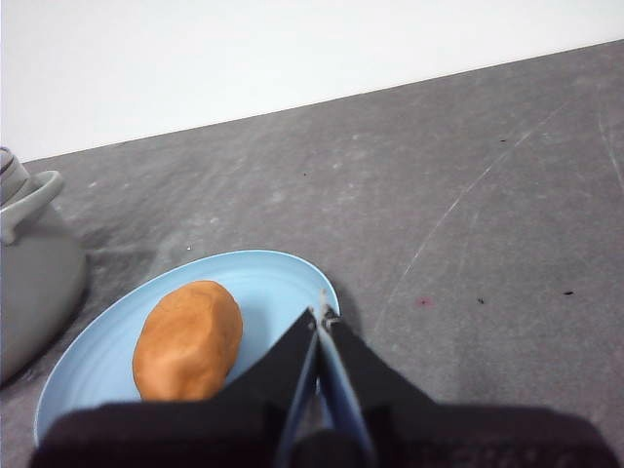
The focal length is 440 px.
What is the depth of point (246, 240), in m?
0.435
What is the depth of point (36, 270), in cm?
33.6
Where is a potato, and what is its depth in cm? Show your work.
Pixel: (187, 339)
Opposite edges: (137, 340), (240, 340)
Apparent size = 240 - 137 = 103 px
Real size ≈ 6.2 cm
Depth = focal length · real size / apparent size = 440 · 6.2 / 103 = 26.5 cm
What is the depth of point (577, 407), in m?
0.219
